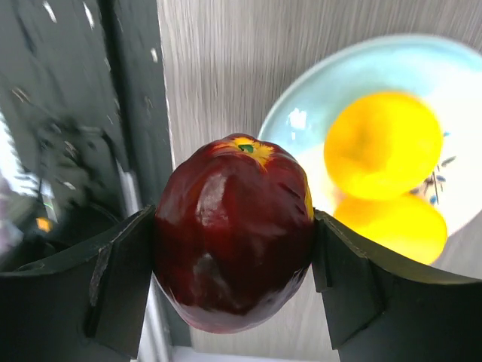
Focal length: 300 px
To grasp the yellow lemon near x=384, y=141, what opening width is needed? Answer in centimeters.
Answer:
7.3
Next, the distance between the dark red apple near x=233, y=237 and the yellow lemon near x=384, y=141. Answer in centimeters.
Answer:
13.4
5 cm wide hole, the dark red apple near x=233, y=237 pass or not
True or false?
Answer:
False.
